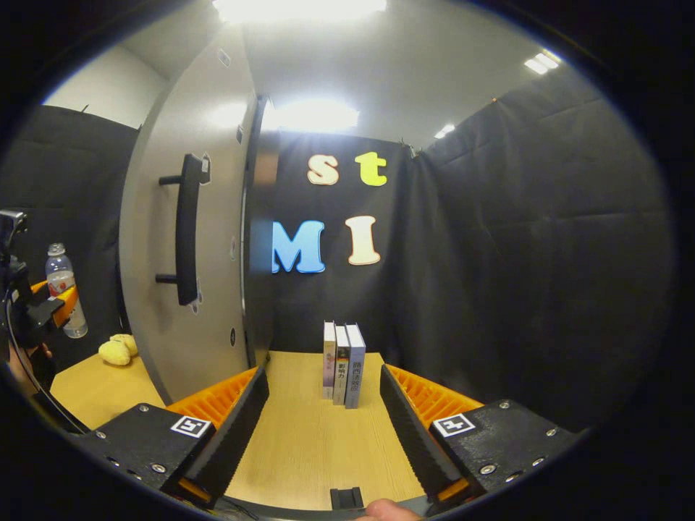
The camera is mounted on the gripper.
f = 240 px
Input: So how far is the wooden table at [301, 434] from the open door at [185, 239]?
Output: It's about 541 millimeters.
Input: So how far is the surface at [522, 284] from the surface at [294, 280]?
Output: It's about 950 millimeters.
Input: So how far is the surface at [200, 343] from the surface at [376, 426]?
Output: It's about 485 millimeters.
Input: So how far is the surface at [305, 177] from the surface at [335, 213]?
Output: It's about 292 millimeters.
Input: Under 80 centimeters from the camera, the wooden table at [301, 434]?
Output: yes
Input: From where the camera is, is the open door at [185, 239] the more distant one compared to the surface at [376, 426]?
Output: no
